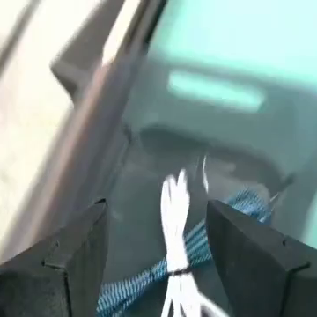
Operator: Is the bin near <306, 115> left or right of the gripper, and by how much?
Robot: 12 cm to the right.
Operator: In the direction the gripper is pointing, how far off is the bin near <306, 115>?
Robot: Roughly 11 cm ahead of the tips.
